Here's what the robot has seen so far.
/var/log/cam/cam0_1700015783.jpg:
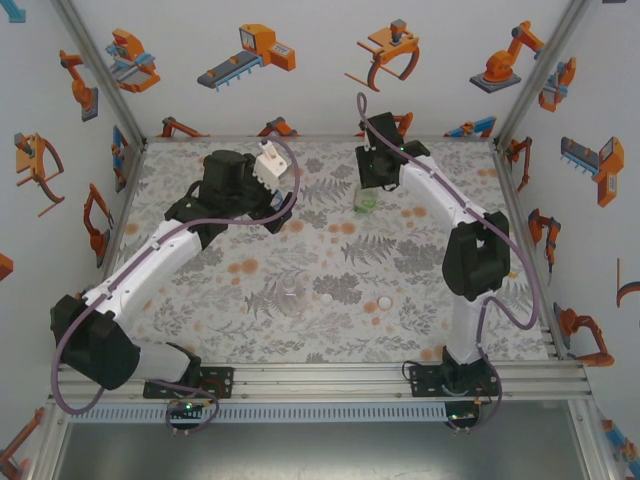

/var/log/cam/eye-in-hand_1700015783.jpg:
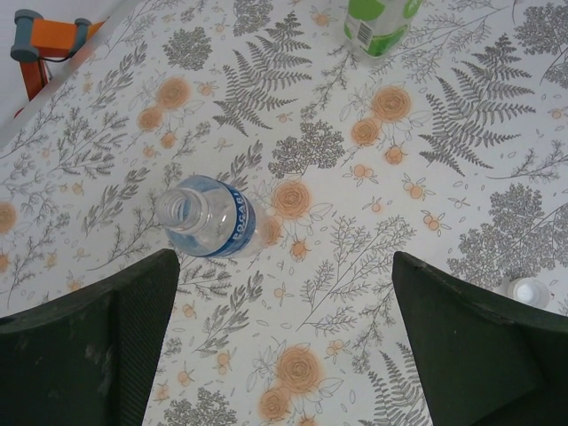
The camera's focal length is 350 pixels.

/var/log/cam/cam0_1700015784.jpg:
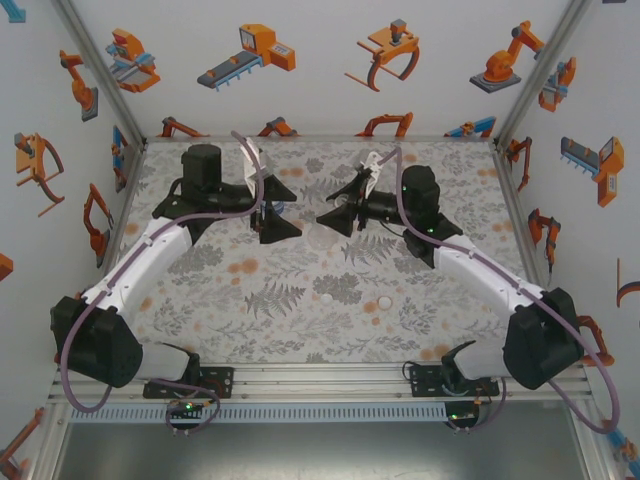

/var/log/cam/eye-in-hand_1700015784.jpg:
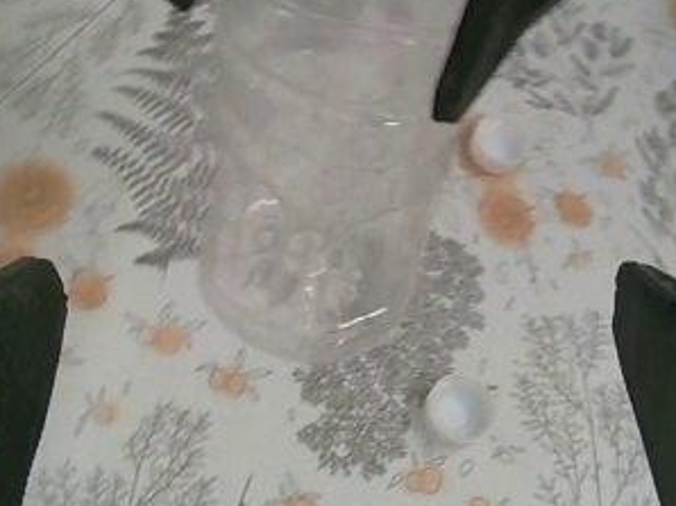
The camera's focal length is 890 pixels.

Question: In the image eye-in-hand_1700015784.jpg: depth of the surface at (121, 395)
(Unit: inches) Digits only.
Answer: 15.6

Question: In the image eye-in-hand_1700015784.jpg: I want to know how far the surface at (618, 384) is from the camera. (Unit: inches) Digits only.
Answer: 17.2

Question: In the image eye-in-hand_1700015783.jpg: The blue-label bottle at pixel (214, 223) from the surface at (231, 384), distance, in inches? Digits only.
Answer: 7.8

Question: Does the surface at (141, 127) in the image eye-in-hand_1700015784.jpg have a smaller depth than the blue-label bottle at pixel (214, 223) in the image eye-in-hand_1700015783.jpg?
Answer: Nope

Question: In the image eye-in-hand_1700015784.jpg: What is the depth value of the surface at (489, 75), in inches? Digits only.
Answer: 6.5

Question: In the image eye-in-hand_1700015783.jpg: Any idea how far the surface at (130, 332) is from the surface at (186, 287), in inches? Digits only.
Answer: 11.1

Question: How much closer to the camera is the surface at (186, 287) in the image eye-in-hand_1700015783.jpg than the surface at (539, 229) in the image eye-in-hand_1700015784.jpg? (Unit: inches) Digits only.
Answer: 3.5

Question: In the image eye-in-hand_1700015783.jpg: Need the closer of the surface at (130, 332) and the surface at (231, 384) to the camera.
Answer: surface at (130, 332)

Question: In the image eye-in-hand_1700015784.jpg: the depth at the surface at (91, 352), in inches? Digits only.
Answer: 15.9

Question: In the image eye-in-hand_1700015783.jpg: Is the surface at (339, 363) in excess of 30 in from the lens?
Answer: Nope

